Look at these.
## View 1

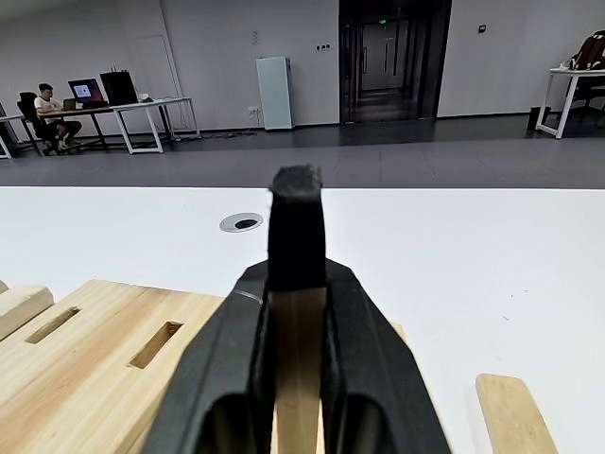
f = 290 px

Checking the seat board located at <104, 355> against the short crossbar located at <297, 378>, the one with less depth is the short crossbar.
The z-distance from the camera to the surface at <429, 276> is 0.246 m.
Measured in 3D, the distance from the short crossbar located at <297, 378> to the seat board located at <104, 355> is 0.146 m.
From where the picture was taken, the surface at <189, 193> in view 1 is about 0.500 m away.
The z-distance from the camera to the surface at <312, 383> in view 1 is 0.076 m.
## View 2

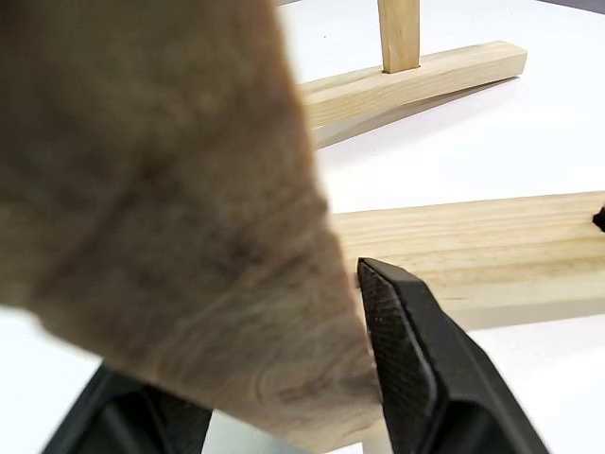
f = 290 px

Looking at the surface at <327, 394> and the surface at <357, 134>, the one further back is the surface at <357, 134>.
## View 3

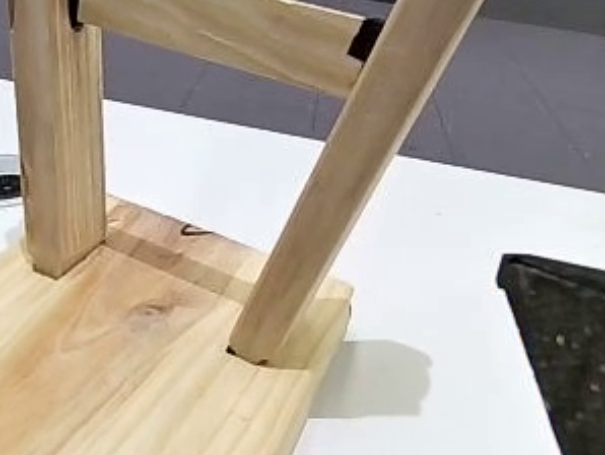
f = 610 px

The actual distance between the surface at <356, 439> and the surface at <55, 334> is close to 0.119 m.
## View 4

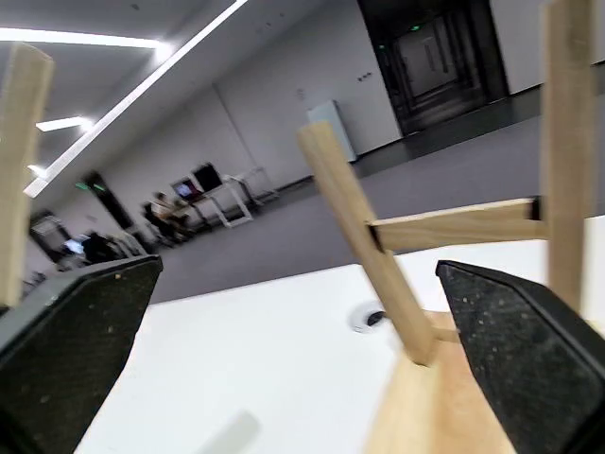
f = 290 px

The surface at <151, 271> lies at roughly 0.089 m from the camera.
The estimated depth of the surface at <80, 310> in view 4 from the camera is 0.061 m.
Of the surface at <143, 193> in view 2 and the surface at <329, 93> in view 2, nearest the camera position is the surface at <143, 193> in view 2.
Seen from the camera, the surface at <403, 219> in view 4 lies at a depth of 0.221 m.
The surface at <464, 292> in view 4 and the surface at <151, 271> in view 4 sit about 0.093 m from each other.
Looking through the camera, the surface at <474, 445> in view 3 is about 0.248 m away.
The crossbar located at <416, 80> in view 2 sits 0.237 m from the camera.
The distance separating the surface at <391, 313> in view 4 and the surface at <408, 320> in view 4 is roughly 0.014 m.
